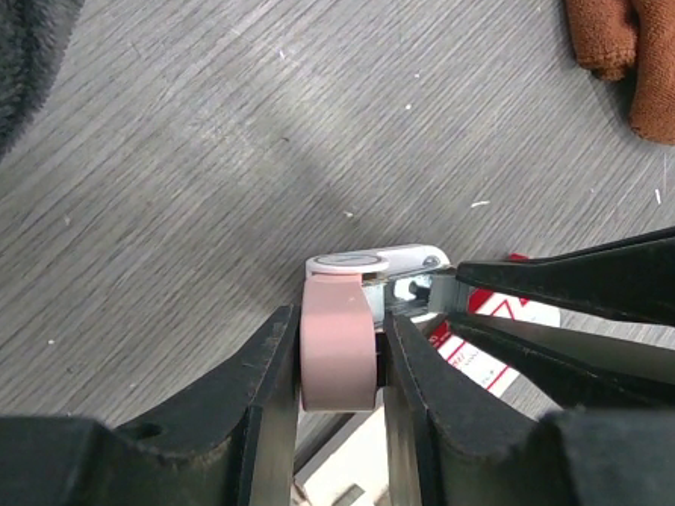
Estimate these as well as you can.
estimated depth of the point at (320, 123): 194 mm.
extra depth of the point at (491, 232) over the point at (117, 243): 74 mm.
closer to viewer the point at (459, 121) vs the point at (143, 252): The point at (143, 252).
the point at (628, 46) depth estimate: 240 mm.
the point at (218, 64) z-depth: 174 mm.
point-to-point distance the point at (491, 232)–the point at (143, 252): 137 mm.
